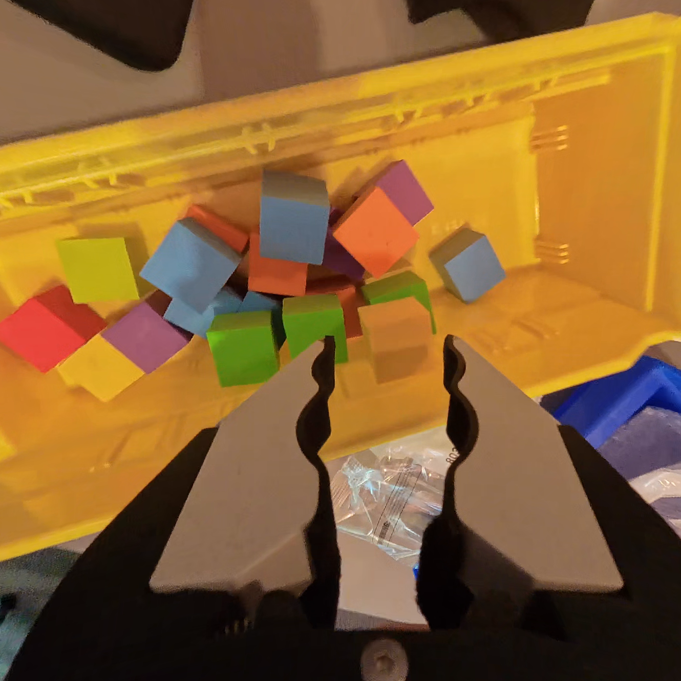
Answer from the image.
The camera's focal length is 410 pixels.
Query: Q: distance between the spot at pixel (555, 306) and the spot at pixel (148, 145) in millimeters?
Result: 170mm
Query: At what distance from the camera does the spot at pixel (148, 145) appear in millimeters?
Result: 113mm
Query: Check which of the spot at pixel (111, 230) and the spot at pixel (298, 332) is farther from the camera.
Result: the spot at pixel (111, 230)
